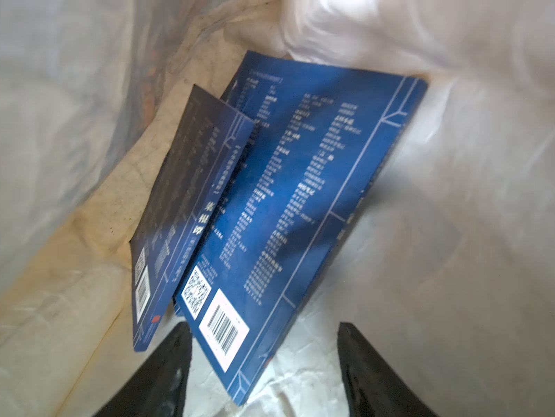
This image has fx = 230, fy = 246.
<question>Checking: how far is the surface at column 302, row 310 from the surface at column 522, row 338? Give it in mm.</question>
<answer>99 millimetres</answer>
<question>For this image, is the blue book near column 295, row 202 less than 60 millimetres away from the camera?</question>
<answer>No</answer>
